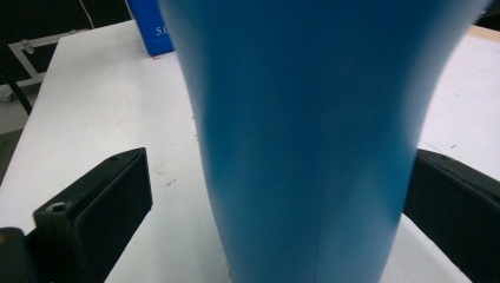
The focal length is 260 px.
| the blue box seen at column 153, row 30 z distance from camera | 13.2 in. |
